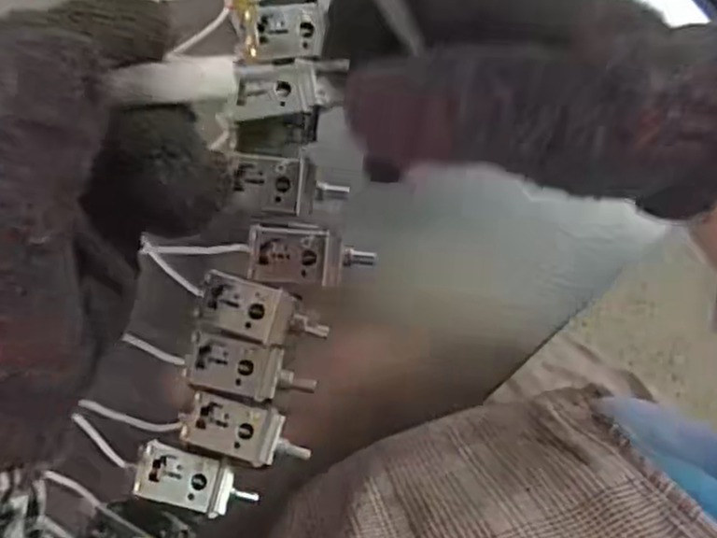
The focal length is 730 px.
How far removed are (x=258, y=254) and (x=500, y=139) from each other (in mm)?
139

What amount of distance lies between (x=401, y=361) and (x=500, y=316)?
0.191ft

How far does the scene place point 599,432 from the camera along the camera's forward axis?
25.7 centimetres

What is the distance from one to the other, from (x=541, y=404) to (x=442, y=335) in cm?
10.8

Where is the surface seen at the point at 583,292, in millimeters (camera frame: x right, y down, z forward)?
(116, 12, 373)

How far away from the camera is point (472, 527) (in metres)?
0.23

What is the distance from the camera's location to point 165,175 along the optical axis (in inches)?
8.23

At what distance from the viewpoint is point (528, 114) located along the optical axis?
0.18m

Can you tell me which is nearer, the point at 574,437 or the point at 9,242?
the point at 9,242

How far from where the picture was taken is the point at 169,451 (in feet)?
0.98

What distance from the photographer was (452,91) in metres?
0.18

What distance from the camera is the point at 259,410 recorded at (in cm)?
30.0

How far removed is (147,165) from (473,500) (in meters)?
0.15

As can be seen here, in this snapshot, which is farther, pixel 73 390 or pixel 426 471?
pixel 426 471

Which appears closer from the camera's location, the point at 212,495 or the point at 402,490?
the point at 402,490

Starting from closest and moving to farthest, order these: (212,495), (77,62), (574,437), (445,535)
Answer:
(77,62) < (445,535) < (574,437) < (212,495)

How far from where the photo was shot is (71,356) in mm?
216

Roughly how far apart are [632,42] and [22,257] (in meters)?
0.16

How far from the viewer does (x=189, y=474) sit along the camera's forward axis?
298 mm

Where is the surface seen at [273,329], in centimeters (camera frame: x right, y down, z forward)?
(-3.5, 2.4, 29.4)

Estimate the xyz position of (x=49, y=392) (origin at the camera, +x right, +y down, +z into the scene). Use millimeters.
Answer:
(-90, 36, 213)

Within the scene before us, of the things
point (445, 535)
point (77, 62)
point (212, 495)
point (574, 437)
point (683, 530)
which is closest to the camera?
point (77, 62)

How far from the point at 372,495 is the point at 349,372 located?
0.436ft
